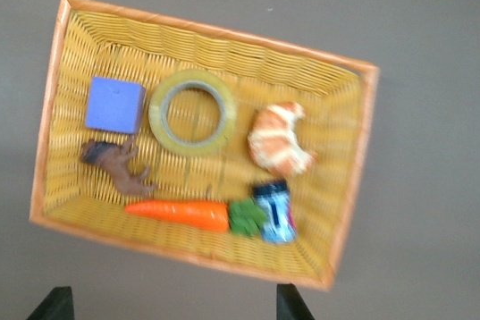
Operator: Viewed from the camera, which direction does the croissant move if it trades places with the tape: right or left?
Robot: left
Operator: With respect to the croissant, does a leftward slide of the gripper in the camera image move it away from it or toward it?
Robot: away from it
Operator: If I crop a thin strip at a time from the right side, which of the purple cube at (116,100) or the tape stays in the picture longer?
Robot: the purple cube
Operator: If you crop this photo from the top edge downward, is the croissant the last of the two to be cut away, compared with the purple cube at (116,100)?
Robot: yes
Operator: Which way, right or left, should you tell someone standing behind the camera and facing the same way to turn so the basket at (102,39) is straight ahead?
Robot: left
